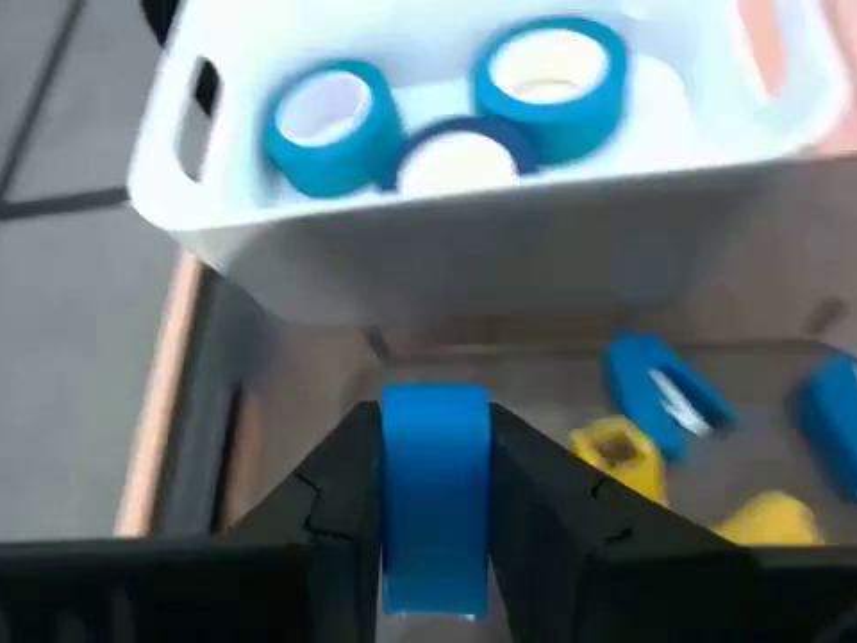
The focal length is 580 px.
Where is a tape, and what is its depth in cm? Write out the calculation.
Pixel: (332, 127)
Endpoints: (266, 153), (396, 107)
Size in the image = sqrt((396 - 266)^2 + (153 - 107)^2) = 138 px
True size: about 5.9 cm
Distance = focal length * true size / size in the image = 580 * 5.9 / 138 = 24.8 cm
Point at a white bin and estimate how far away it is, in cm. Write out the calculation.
Pixel: (582, 240)
Endpoints: (133, 161), (763, 161)
Size in the image = 763 - 133 = 630 px
True size: about 17.8 cm
Distance = focal length * true size / size in the image = 580 * 17.8 / 630 = 16.4 cm
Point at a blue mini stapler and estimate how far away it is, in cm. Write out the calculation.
Pixel: (665, 395)
Endpoints: (613, 341), (698, 432)
Size in the image = sqrt((698 - 613)^2 + (432 - 341)^2) = 125 px
True size: about 3.7 cm
Distance = focal length * true size / size in the image = 580 * 3.7 / 125 = 17.2 cm
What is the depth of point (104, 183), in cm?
156.7
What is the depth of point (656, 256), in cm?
16.9
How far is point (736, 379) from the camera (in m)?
0.187
